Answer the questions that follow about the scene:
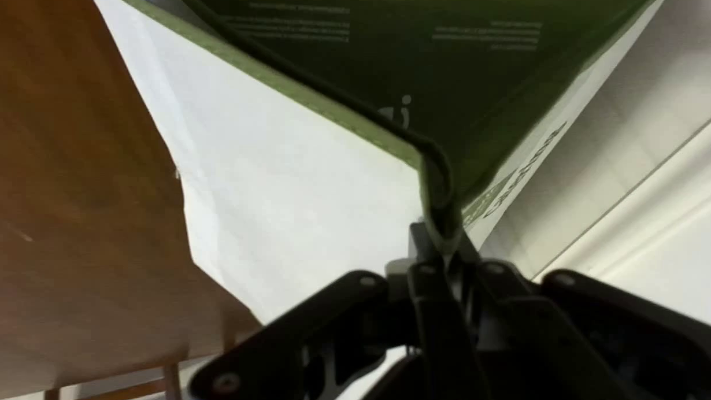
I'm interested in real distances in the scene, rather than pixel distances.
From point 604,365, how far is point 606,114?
1.317 feet

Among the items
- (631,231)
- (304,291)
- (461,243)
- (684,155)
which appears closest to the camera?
(461,243)

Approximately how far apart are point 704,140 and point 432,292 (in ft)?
1.105

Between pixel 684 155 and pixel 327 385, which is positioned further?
pixel 684 155

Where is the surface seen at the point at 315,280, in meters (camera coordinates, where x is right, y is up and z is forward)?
(-0.025, -0.051, 0.266)

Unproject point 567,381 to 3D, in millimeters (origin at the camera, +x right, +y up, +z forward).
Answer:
(38, -32, 75)

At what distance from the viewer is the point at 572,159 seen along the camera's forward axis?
46.4cm

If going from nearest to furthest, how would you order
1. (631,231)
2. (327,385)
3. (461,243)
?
1. (327,385)
2. (461,243)
3. (631,231)

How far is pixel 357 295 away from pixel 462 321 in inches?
1.15

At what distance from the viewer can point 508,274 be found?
0.124 meters

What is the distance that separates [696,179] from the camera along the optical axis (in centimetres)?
34.5

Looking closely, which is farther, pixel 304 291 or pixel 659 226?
pixel 659 226

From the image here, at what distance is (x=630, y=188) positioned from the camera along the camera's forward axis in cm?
40.5

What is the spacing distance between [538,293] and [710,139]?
307 millimetres

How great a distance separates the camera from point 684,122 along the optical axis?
33.7 centimetres

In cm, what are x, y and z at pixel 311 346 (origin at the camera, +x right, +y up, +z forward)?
(-1.0, -3.3, 9.6)

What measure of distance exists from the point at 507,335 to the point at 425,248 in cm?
4.7

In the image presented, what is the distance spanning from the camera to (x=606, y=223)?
1.466 ft

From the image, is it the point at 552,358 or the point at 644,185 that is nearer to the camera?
the point at 552,358

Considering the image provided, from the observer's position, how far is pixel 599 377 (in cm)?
7.5

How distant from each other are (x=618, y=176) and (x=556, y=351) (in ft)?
1.304

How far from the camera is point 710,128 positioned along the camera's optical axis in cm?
31.8

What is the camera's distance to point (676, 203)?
370 mm
